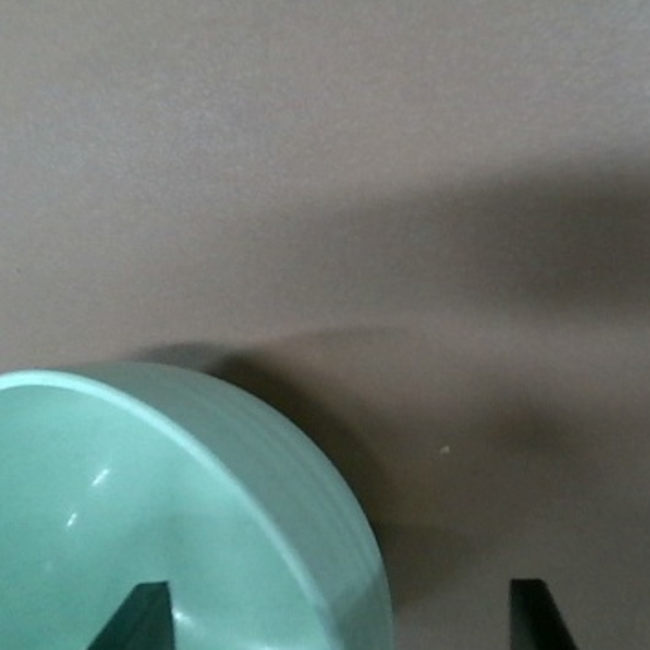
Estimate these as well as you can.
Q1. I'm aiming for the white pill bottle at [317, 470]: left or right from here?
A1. Not in frame.

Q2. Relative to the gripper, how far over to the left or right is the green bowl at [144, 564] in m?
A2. left 0.067

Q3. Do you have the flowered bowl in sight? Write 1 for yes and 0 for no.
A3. 0

